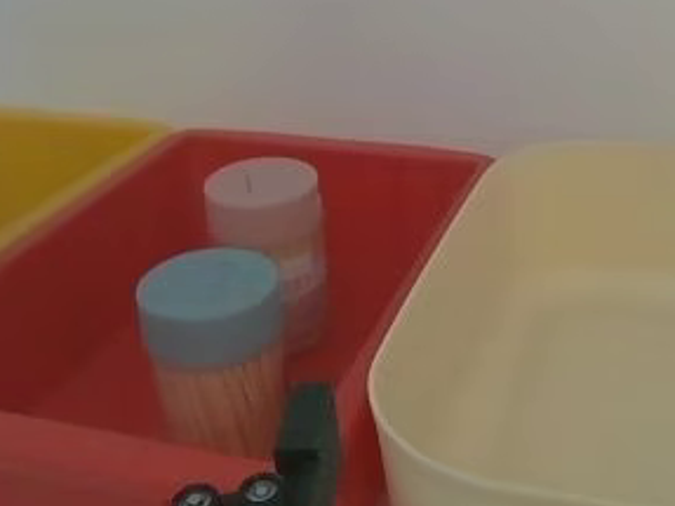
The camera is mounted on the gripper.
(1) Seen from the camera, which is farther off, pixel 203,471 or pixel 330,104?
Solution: Pixel 330,104.
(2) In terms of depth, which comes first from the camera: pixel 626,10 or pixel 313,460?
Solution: Pixel 313,460.
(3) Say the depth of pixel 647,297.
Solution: About 444mm.
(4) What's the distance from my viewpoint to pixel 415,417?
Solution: About 338mm.
